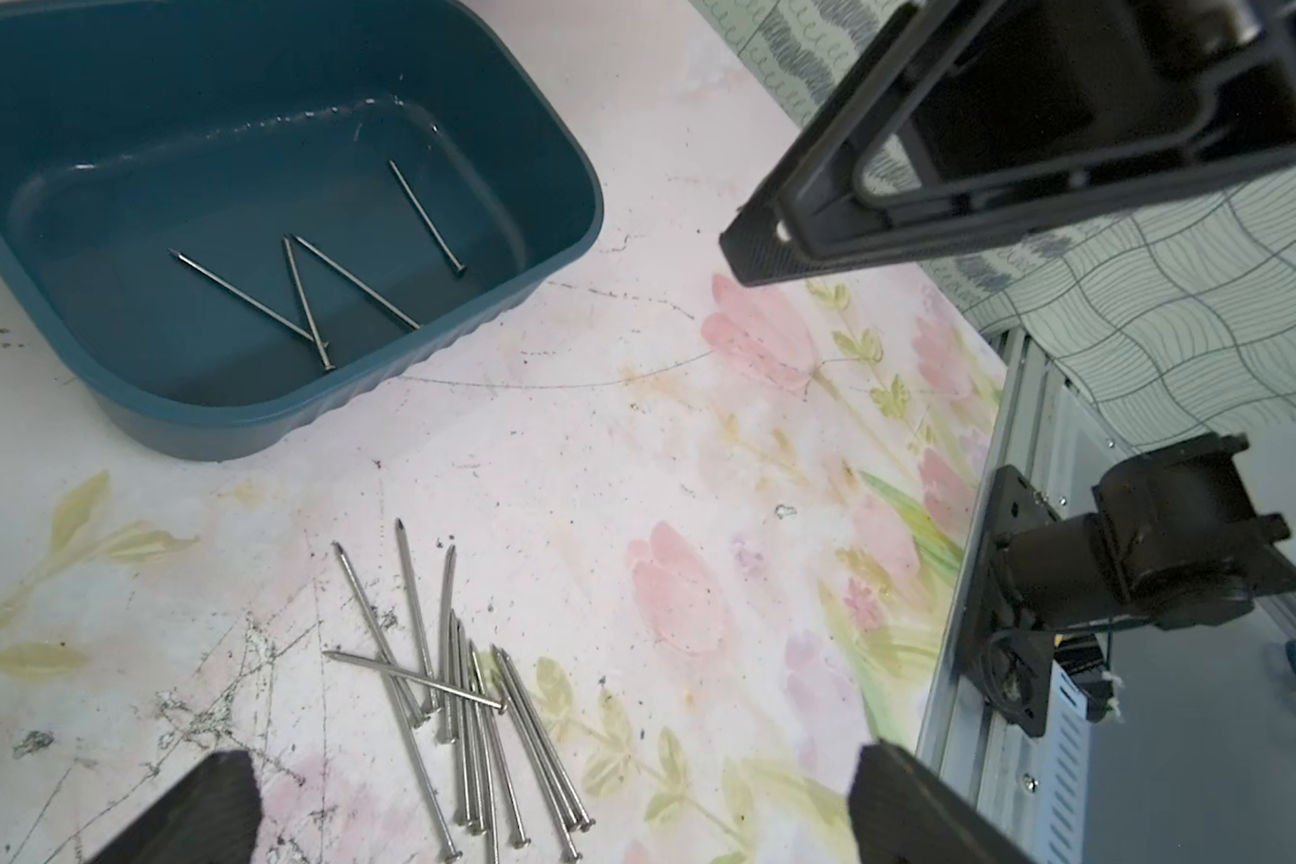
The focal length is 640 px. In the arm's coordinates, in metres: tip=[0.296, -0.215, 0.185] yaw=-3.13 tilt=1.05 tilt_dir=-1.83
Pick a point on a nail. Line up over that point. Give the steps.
Nail: pixel (391, 163)
Where the gripper would land: (356, 807)
Error right in the image ≈ -0.026 m (measured parallel to the ground, though from here the point appears right of the landing spot)
Error up in the image ≈ 0.286 m
Image right, in the arm's axes = (cos(yaw), sin(yaw)) = (cos(-3.13), sin(-3.13)) = (-1.000, -0.012)
Image up, in the arm's axes = (-sin(yaw), cos(yaw)) = (0.012, -1.000)
Move = error right · image right + error up · image up = -0.026 · (-1.000, -0.012) + 0.286 · (0.012, -1.000) = (0.029, -0.286) m
New position = tip + move = (0.296, -0.215) + (0.029, -0.286) = (0.325, -0.501) m
Distance to move = √(0.029² + (-0.286)²) = 0.287 m
Lined up before moving (within 0.02 m)? 0.287 ≥ 0.02, so no
